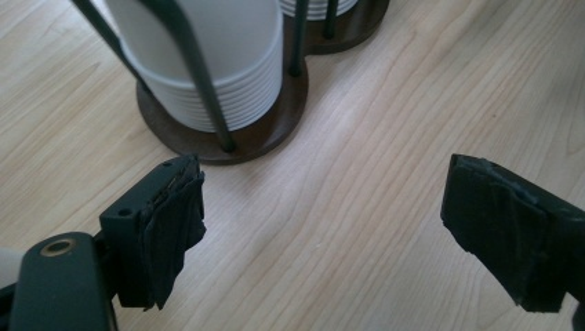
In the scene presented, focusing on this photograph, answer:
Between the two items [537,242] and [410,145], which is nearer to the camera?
[537,242]

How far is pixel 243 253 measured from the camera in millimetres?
166

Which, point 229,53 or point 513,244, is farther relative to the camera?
point 229,53

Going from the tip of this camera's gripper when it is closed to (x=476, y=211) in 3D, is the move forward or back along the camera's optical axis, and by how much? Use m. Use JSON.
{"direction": "back", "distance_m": 0.031}

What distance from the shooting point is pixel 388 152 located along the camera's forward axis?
18.8 cm

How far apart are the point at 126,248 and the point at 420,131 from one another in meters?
0.18

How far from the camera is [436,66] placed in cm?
21.0

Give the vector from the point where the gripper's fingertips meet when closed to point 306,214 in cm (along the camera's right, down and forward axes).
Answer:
(-0.2, 2.6, 6.3)

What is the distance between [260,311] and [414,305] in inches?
3.28

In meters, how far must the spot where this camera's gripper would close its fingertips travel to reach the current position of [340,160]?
0.08

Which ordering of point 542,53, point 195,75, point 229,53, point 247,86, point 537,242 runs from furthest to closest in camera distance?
point 542,53 → point 247,86 → point 229,53 → point 195,75 → point 537,242

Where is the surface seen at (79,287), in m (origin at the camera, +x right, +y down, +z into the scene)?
(-0.038, 0.022, 0.052)

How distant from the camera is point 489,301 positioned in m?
0.16

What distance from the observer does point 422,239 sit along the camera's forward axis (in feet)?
0.57

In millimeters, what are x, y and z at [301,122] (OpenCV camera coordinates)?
(6, -28, 193)

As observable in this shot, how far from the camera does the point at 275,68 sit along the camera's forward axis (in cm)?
15.6

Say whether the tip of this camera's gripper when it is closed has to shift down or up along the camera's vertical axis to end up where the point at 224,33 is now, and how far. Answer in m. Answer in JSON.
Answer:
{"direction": "up", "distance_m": 0.052}

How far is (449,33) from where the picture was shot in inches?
8.65

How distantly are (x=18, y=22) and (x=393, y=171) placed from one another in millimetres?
276

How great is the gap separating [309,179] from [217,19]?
103 millimetres

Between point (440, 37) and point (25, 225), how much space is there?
0.29 m

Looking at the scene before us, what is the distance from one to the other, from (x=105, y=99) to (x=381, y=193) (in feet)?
0.61

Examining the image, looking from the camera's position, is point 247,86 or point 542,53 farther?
point 542,53

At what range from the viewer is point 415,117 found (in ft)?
0.65

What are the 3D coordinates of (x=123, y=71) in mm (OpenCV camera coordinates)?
(-114, -64, 200)

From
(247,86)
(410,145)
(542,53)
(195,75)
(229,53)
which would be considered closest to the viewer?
(195,75)

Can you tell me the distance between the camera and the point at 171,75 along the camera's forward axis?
0.13m
